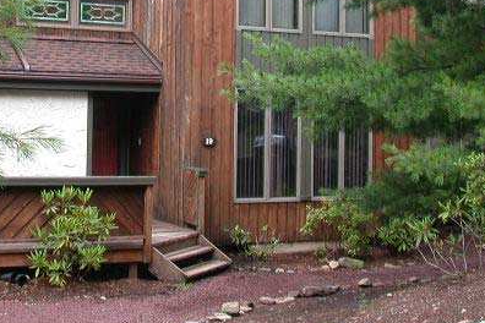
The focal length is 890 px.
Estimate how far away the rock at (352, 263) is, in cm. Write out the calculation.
Endpoints: (336, 261), (364, 264)
Physical span ~ 36.9 cm
Span in the image = sqrt((364 - 336)**2 + (264 - 261)**2) = 28 px
Distance = focal length * physical span / span in the image = 890 * 36.9 / 28 = 1172.9 cm
